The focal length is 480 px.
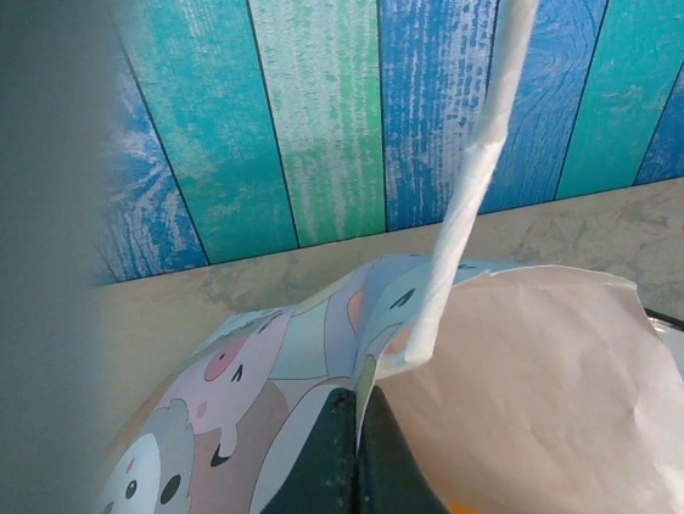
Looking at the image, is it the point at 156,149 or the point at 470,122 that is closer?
the point at 156,149

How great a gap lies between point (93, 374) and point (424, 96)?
369mm

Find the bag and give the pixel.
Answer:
(545, 369)

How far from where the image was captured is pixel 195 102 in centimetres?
38.1

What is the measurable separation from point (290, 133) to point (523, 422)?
1.063ft

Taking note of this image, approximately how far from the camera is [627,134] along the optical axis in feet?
1.546

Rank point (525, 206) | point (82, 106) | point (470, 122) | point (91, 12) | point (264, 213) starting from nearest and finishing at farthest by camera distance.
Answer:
point (91, 12) < point (82, 106) < point (470, 122) < point (264, 213) < point (525, 206)

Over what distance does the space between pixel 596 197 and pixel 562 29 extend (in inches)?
7.36

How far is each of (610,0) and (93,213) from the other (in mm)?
479

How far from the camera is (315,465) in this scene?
2.55 inches

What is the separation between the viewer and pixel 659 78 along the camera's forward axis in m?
0.431

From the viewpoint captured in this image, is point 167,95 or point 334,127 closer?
point 167,95

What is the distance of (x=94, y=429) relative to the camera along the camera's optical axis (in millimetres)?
368

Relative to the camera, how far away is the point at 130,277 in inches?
19.43

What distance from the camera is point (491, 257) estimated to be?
0.452 metres

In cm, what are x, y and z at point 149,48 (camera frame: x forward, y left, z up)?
(34.6, 14.1, 15.3)

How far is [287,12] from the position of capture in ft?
1.128

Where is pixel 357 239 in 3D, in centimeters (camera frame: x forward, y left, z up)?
(48.8, -1.6, 1.8)
